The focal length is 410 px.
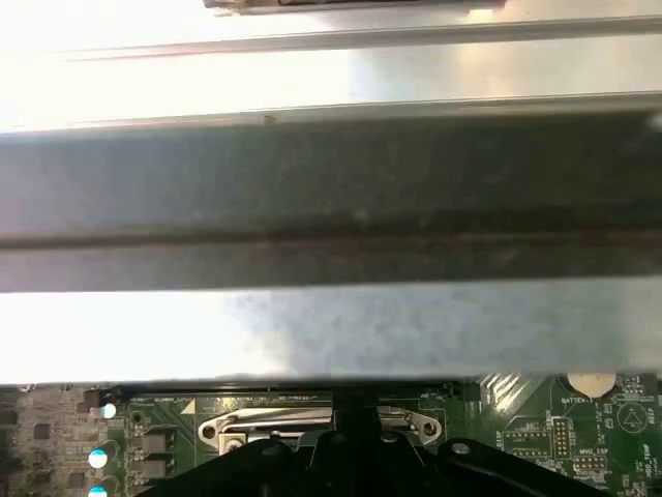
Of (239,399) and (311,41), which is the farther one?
(311,41)

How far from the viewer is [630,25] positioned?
0.689 feet

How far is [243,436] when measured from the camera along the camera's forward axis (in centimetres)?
17.0

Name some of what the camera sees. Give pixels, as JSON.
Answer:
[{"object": "case wall", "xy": [331, 207]}]

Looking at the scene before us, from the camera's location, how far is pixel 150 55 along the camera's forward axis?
0.720ft

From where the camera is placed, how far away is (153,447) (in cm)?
17.0

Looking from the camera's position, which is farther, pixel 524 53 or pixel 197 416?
pixel 524 53

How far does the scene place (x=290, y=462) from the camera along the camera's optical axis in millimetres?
101

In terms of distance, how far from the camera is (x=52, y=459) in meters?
0.177

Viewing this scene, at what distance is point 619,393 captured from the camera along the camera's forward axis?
0.560 ft

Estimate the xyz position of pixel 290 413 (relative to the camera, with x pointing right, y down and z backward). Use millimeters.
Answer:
(-16, 66, -169)

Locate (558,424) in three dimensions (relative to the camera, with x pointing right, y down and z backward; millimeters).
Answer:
(96, 72, -171)

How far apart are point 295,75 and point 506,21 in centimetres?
11.4

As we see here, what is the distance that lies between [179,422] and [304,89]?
6.79 inches

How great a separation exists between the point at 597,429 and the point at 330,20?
0.231m

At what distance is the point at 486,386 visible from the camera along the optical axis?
172 millimetres

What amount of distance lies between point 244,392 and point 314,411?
0.030 metres

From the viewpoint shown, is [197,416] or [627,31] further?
[627,31]
